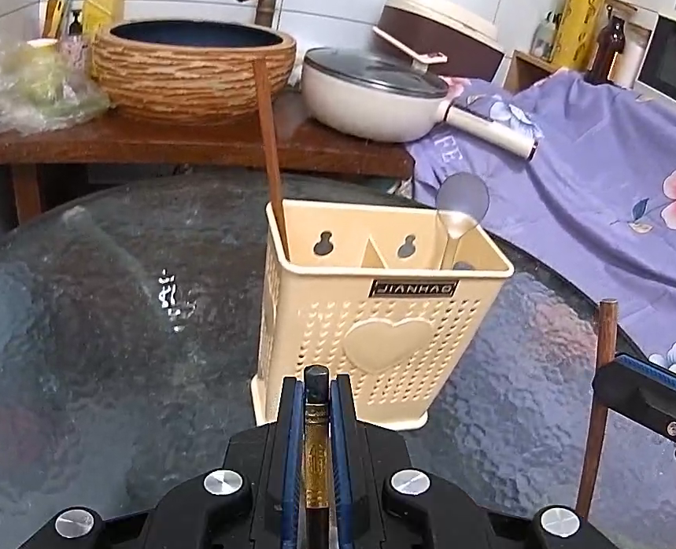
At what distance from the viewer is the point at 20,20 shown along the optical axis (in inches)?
29.51

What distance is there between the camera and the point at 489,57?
3.312 feet

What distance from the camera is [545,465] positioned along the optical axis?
1.166ft

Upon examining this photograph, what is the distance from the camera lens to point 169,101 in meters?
0.714

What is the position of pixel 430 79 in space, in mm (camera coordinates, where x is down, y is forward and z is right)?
(-378, 873, 181)

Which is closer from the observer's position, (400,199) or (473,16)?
(400,199)

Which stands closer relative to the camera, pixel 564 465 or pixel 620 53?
pixel 564 465

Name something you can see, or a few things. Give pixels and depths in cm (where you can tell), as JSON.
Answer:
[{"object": "cream perforated plastic holder", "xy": [383, 341], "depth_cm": 28.8}, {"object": "black gold-banded chopstick", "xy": [317, 537]}]

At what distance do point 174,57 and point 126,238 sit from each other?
0.341 meters

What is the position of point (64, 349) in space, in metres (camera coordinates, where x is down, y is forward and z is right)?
(0.063, 0.350, -0.224)

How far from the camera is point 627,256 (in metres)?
0.758

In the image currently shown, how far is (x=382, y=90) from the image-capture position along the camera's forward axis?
2.521 feet

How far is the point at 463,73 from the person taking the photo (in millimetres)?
1001

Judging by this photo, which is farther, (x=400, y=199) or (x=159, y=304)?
(x=400, y=199)

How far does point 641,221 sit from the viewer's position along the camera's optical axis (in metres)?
0.805

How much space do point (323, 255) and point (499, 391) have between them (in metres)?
0.222

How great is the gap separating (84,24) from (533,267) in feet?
3.262

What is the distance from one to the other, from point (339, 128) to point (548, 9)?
2.915 feet
